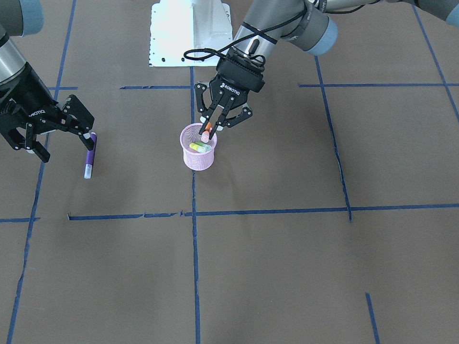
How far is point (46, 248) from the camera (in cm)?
78.4
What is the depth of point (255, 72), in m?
0.564
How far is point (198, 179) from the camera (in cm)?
87.5
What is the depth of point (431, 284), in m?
0.785
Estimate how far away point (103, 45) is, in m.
1.048
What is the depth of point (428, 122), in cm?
97.9
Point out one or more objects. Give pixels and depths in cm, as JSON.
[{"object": "yellow highlighter pen", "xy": [201, 149], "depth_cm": 79.2}]
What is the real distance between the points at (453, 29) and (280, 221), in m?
0.957
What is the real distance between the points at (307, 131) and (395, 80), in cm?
36.2
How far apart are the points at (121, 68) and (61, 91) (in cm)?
18.8
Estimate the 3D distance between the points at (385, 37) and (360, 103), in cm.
30.2
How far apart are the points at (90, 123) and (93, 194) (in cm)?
33.1
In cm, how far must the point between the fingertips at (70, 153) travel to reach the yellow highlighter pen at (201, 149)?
29.5
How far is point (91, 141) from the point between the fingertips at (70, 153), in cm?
5.8
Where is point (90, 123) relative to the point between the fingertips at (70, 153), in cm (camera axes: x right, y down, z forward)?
5.8, -4.7, -5.6
